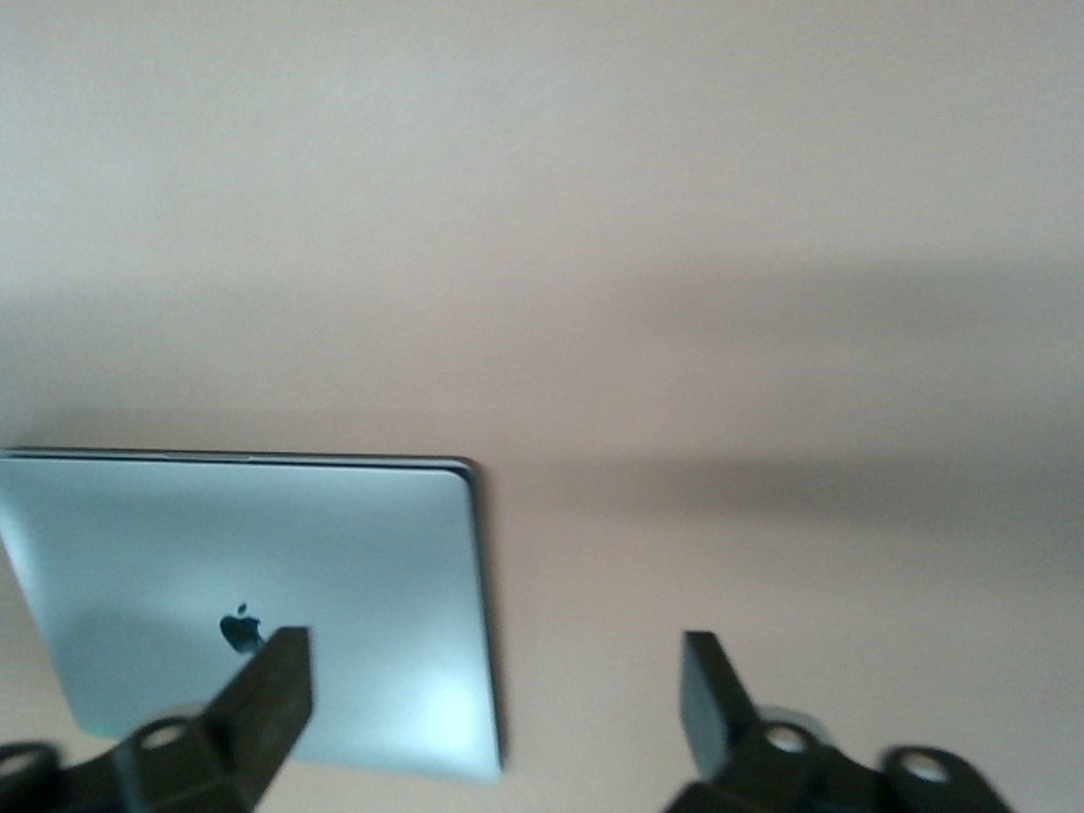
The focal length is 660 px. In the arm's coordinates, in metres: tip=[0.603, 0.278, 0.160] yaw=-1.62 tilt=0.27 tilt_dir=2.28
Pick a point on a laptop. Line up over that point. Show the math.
Laptop: pixel (160, 563)
Where the gripper would land: (587, 432)
Offset right in the image ≈ -0.251 m
Offset up in the image ≈ -0.091 m
Image right, in the arm's axes = (cos(yaw), sin(yaw)) = (cos(-1.62), sin(-1.62)) = (-0.049, -0.999)
Image up, in the arm's axes = (-sin(yaw), cos(yaw)) = (0.999, -0.049)
Move = offset right · image right + offset up · image up = -0.251 · (-0.049, -0.999) + (-0.091) · (0.999, -0.049) = (-0.079, 0.255) m
New position = tip + move = (0.603, 0.278) + (-0.079, 0.255) = (0.524, 0.533) m
Distance to move = √((-0.079)² + 0.255²) = 0.267 m
Lined up to begin with (within 0.02 m)? 0.267 ≥ 0.02, so no
